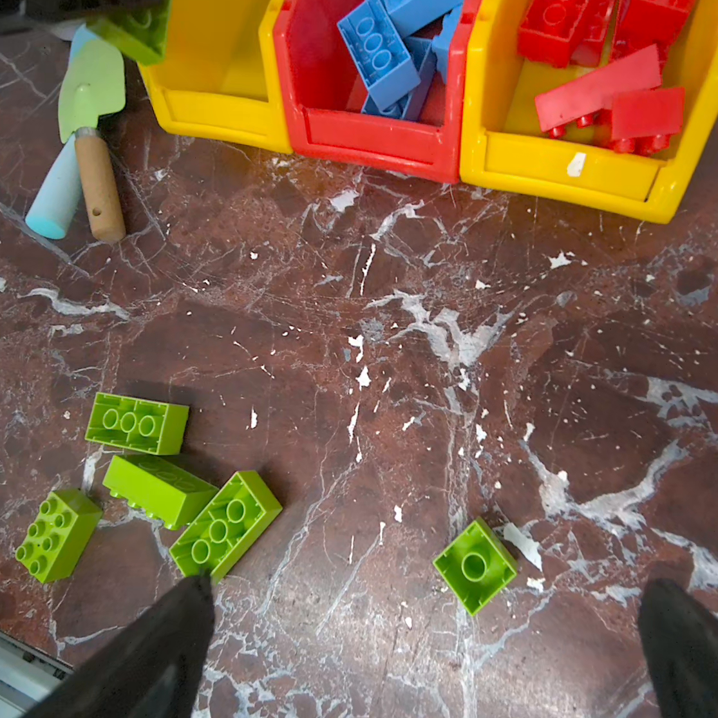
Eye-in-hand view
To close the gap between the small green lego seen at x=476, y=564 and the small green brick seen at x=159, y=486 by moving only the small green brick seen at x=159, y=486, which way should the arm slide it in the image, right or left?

right

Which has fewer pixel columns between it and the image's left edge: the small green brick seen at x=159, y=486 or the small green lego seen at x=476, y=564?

the small green brick

